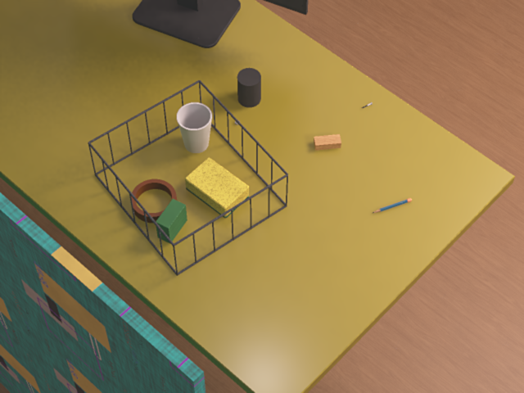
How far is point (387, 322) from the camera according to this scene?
9.360 ft

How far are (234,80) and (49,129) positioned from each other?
425mm

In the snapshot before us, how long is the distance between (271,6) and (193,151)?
1316mm

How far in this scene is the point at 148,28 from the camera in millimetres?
2514

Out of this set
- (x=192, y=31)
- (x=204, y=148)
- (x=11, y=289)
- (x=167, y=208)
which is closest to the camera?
(x=11, y=289)

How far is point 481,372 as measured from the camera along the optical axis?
2.771 m

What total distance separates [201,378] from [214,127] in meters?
0.932

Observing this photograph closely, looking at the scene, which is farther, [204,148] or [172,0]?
[172,0]

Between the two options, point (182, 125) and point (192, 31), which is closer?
point (182, 125)

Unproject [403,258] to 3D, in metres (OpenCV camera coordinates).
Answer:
(0.284, 0.124, 2.165)

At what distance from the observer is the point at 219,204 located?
2193 millimetres

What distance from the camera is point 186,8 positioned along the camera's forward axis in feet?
8.329

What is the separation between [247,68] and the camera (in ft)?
7.710

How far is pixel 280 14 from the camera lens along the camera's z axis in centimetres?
348.1

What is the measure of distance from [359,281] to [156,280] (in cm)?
40.2

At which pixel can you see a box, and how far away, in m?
(172, 219), 2.145 m

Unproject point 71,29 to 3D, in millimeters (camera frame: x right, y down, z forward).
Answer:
(-444, -391, 2514)

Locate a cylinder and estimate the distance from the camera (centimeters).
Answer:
(249, 88), 232.7 centimeters

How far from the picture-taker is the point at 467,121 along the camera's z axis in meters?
3.235
